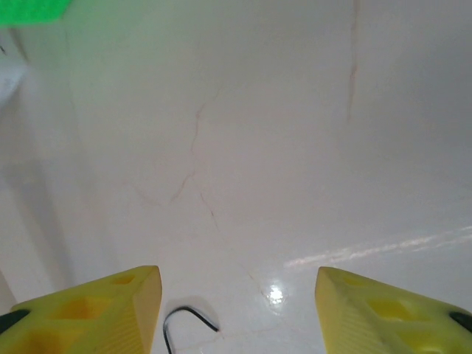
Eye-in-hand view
Along the approach direction, how far must the gripper still advance to reach the green plastic basket seen at x=15, y=11 (m)? Answer in JSON.
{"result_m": 0.174}
If the end effector should aim straight at the green plastic basket seen at x=15, y=11, what in-plane move is needed (m)? Answer in JSON. Use signs: + is right and down.
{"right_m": -0.164, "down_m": -0.086}
